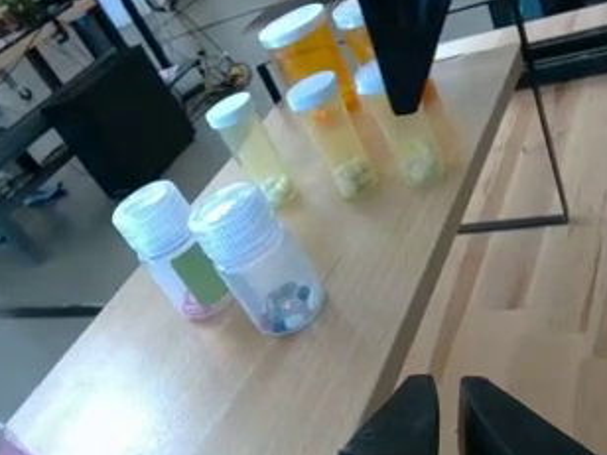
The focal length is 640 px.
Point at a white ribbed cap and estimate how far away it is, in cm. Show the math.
Pixel: (312, 91)
Endpoints: (290, 102), (336, 80)
Size in pixels = √((336 − 290)² + (102 − 80)²) = 51 px
Real size ≈ 2.5 cm
Depth = focal length × real size / size in pixels = 640 × 2.5 / 51 = 31.4 cm
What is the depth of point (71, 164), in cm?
367.3
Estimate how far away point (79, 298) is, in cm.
249.6
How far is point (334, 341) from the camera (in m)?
0.260
